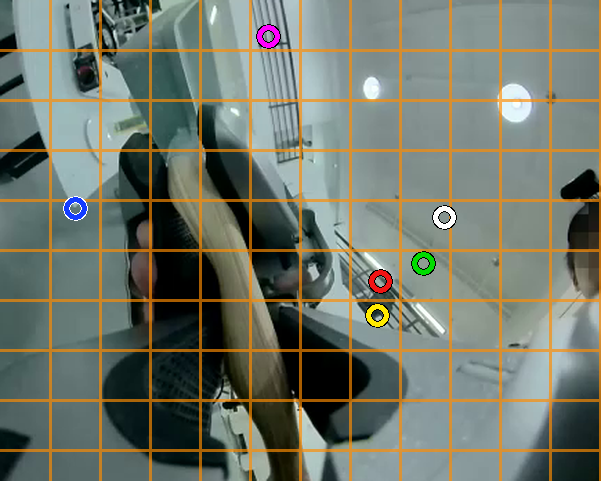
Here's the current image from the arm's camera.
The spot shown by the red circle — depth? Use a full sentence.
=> The distance from the camera to the spot shown by the red circle is 4.46 m.
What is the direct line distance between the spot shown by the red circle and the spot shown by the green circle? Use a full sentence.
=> The spot shown by the red circle and the spot shown by the green circle are 1.41 m apart.
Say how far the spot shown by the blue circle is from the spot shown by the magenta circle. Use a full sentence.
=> The estimated distance from the spot shown by the magenta circle to the spot shown by the blue circle is 5.09 m.
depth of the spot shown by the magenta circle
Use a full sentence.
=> The camera sees the spot shown by the magenta circle at a depth of 3.13 m.
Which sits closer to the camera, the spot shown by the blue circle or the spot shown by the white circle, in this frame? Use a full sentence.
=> Checking the spot shown by the blue circle against the spot shown by the white circle, the one with less depth is the spot shown by the blue circle.
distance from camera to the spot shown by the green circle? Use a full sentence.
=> Looking through the camera, the spot shown by the green circle is about 4.96 m away.
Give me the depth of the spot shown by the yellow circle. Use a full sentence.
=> Looking through the camera, the spot shown by the yellow circle is about 3.91 m away.
